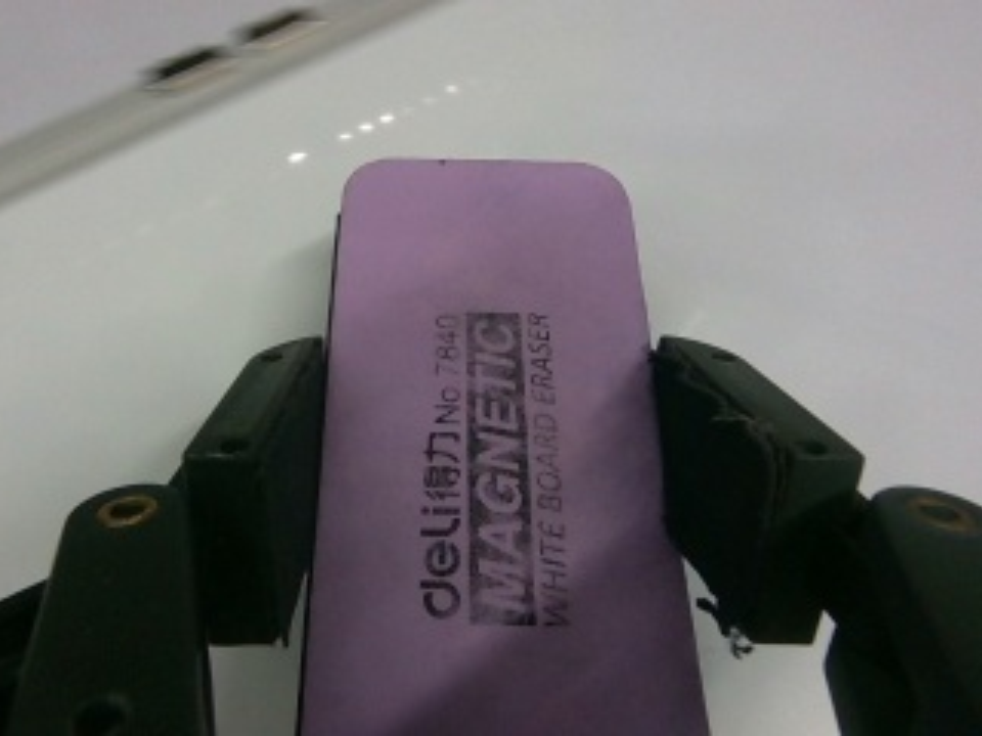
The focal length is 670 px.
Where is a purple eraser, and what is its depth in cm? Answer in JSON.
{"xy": [501, 627], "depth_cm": 7.7}
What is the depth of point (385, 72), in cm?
16.9
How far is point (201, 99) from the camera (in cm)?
16.4
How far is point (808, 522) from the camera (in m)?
0.067
